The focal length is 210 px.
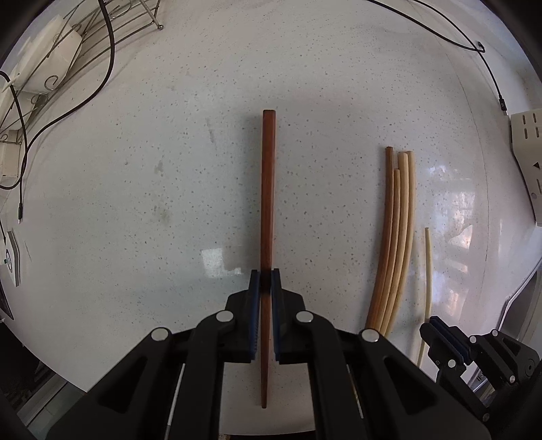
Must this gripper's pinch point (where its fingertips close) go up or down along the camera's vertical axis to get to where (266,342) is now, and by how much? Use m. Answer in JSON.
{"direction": "down", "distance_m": 0.050}

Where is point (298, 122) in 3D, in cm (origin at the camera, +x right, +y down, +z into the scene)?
(2.0, -6.8, 12.1)

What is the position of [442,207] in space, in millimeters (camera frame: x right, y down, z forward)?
(142, -16, 125)

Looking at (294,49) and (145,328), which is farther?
(145,328)

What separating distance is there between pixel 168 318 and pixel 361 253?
0.504ft

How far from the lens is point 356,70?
113 millimetres

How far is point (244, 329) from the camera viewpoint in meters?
0.073

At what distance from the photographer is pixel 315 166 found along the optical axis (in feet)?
0.408

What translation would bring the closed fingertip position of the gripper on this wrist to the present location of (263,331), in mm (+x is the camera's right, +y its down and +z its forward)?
(-3, 40, 4)

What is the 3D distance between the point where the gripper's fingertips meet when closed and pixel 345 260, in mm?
53

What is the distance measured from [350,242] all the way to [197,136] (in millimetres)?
123

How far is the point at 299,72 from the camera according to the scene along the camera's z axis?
0.115 meters

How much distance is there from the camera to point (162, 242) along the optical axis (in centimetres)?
13.3

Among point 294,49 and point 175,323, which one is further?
point 175,323

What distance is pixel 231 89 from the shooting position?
118 millimetres

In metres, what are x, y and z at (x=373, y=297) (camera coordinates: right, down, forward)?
(0.077, 0.052, 0.134)

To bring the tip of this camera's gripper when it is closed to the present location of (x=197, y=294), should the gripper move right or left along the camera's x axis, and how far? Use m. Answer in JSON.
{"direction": "left", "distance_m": 0.050}

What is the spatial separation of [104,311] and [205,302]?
119mm

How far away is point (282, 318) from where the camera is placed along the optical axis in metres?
0.077

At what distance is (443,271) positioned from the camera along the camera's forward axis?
0.132 metres

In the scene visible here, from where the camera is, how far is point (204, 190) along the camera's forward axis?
0.128 metres

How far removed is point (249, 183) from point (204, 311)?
0.096 meters

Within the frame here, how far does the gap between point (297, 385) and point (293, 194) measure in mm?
167

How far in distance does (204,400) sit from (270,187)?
0.352 ft

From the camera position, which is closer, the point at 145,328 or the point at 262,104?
the point at 262,104
